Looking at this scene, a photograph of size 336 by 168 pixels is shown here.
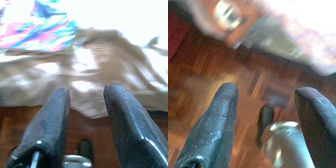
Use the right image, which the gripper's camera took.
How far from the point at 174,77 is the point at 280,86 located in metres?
0.540

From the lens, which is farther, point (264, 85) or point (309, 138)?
point (264, 85)

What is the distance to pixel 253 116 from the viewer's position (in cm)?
69.2

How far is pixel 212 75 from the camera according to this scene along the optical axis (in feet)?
2.319

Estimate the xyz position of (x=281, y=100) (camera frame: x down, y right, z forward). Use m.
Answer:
(0.080, 0.145, 0.683)

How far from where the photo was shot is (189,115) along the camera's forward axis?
0.722 meters

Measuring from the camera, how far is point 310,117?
0.251ft

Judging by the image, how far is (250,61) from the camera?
689mm

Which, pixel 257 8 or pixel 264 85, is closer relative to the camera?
pixel 257 8

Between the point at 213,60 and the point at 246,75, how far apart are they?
0.180m

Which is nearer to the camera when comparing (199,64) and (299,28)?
(299,28)

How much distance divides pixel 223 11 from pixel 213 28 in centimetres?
7.2

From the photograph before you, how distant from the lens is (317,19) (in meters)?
0.257

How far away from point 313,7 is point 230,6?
15.8 cm

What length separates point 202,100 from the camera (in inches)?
28.02

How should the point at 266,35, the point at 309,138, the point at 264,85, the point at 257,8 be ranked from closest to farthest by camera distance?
the point at 309,138, the point at 257,8, the point at 266,35, the point at 264,85

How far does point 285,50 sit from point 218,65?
15.98 inches

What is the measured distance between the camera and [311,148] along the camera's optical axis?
76mm

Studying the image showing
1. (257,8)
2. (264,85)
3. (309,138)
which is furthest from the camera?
(264,85)

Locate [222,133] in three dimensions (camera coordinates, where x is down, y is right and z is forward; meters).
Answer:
(0.020, -0.012, 0.058)

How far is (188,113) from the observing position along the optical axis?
0.723 m

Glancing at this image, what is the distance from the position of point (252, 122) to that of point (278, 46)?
16.93 inches

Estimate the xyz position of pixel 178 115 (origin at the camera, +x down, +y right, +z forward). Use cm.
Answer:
(15.9, -37.7, 72.9)
